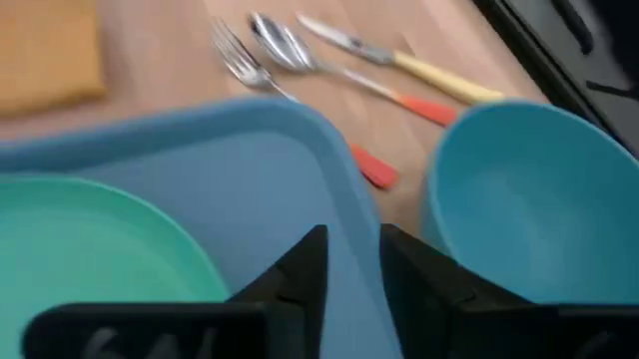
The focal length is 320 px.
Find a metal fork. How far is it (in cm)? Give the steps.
Location: (250, 71)
Edges: (236, 77), (255, 59)
Apparent span = sqrt((255 - 236)**2 + (77 - 59)**2) = 26 px
True span ~ 2.4 cm
Distance from the camera = focal length * true span / apparent span = 320 * 2.4 / 26 = 29.5 cm
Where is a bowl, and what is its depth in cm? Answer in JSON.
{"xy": [531, 207], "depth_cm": 24.8}
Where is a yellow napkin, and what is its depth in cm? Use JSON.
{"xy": [50, 51], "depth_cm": 26.7}
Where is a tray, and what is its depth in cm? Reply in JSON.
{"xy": [241, 164], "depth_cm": 24.9}
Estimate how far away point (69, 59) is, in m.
0.26
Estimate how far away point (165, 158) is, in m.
0.24
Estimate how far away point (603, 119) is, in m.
0.30
